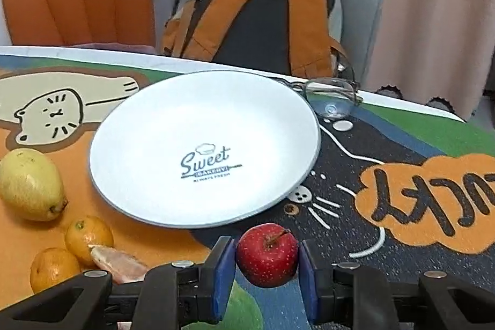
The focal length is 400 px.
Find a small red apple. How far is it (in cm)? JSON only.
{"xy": [267, 250], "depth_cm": 13.5}
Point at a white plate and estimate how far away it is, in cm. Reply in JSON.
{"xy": [211, 148], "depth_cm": 38.7}
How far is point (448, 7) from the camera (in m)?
1.328
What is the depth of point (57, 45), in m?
1.092
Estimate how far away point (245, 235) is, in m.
0.142
